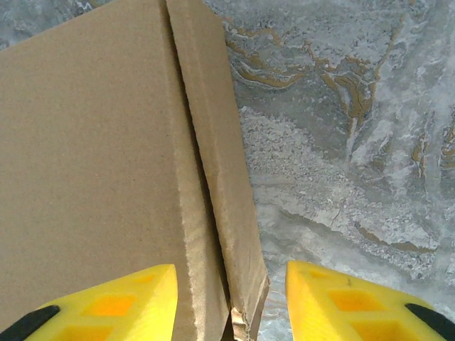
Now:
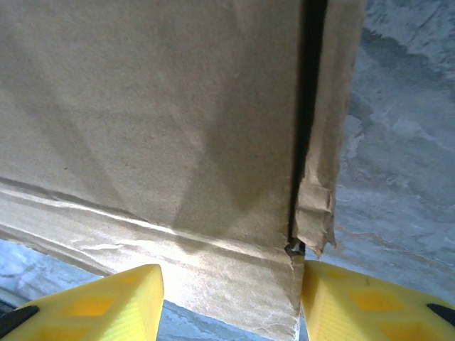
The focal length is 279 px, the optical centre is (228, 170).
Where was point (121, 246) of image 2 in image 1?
out of view
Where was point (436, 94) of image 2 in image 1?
[352, 250]
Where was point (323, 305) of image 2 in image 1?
on the gripper
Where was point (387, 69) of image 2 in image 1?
[323, 238]
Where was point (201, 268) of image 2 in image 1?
out of view
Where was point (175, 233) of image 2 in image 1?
out of view
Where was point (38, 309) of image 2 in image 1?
on the gripper
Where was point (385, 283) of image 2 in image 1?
on the gripper
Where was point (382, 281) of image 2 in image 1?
on the gripper
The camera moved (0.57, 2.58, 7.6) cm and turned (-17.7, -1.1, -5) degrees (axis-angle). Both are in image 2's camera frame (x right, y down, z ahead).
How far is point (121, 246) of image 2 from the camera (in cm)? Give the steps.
In image 1: out of view, so can't triangulate
Depth by eye ~ 16.9 cm
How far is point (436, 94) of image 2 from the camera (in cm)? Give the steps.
In image 1: (352, 250)
Lens distortion: small
Without the rotation = (352, 250) rotated by (17.7, 1.1, 5) degrees = (349, 172)
Disparity in x = 349 - 436 = -87 px
Pixels from centre = 349 - 228 = 121 px
Depth = (focal length * move right - pixels from centre * move ahead) / disparity = (279 * 0.57 - 121 * 7.6) / (-87) = (159.03 - 919.6) / (-87) = -760.57 / (-87) = 8.7 cm
